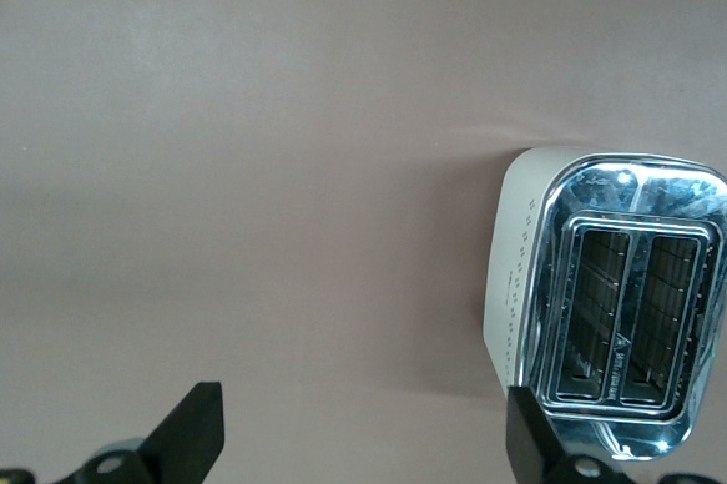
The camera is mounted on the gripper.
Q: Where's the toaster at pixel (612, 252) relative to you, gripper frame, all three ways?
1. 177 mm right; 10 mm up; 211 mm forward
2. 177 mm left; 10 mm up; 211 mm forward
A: 1.
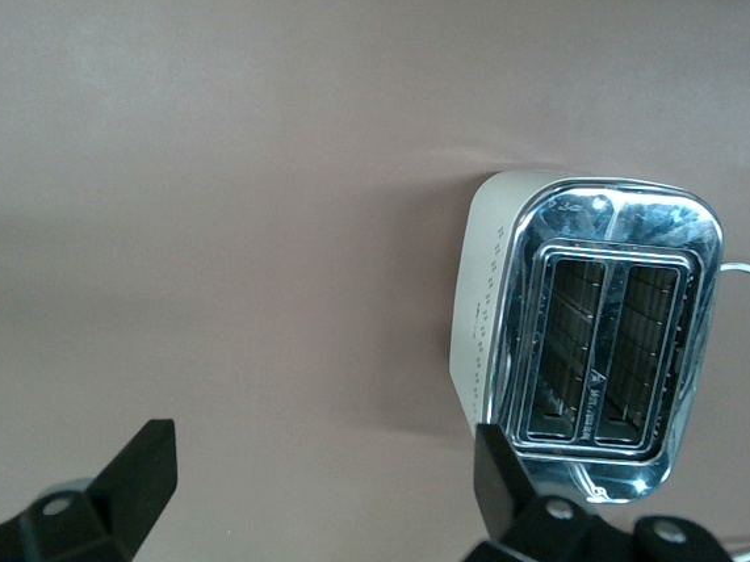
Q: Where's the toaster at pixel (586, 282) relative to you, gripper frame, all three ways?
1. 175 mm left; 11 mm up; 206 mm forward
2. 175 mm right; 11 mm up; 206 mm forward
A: 2.
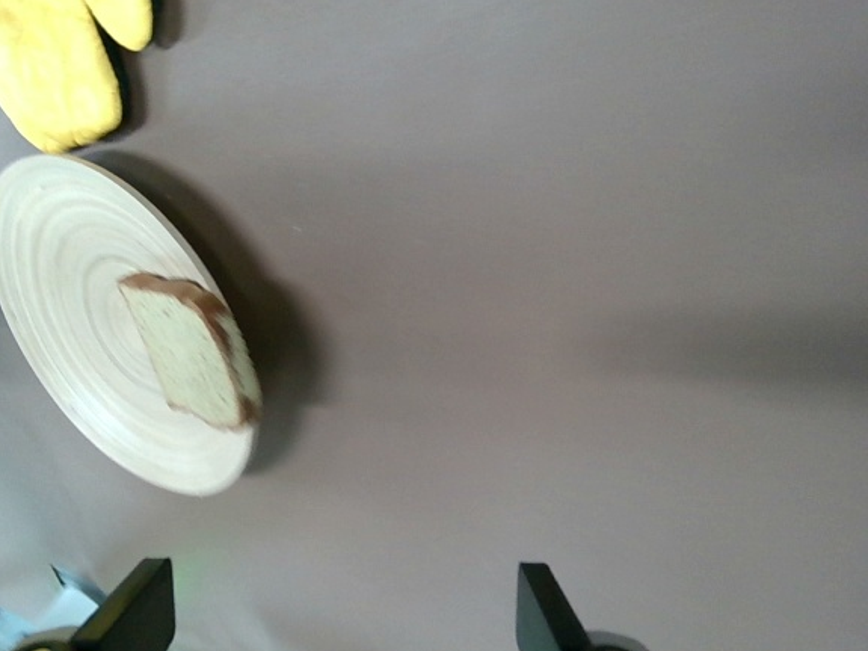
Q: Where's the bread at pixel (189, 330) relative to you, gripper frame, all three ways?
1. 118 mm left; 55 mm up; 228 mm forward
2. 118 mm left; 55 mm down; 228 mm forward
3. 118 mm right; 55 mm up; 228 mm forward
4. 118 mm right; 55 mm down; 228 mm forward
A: 1.
